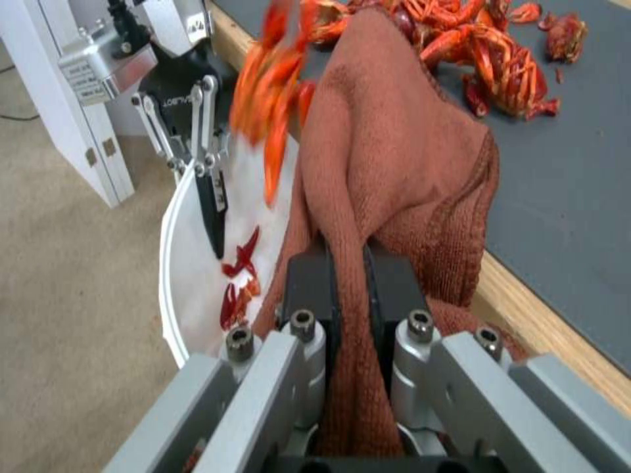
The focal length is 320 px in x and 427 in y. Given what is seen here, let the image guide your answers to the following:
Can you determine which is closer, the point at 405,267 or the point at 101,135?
the point at 405,267

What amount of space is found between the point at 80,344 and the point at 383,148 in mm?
1017

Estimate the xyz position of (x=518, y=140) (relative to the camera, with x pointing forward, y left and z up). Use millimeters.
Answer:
(211, -134, 48)

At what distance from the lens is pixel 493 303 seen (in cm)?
14.0

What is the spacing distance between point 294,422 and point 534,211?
0.167 meters

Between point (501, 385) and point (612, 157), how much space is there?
21.7 cm

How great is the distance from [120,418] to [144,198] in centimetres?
59.4

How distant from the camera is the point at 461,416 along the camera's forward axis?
7.1cm

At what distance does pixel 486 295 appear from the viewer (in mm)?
142

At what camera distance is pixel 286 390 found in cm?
7.1

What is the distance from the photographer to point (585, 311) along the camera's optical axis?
144 millimetres

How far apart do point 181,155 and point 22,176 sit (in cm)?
135.4

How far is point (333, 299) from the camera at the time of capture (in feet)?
0.319

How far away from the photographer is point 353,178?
0.130 meters

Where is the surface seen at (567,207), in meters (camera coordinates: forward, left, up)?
(0.179, -0.142, 0.013)

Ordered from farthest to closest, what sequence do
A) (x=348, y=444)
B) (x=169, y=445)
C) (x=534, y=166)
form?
(x=534, y=166) → (x=348, y=444) → (x=169, y=445)

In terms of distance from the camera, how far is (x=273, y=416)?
6.5cm

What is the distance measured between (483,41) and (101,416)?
947mm

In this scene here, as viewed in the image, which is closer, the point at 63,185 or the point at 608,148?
the point at 608,148

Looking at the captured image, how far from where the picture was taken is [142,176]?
1.221m

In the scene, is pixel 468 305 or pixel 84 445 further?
pixel 84 445

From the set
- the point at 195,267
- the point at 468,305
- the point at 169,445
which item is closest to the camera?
the point at 169,445

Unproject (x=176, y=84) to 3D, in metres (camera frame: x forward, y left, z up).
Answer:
(0.244, 0.106, 0.088)
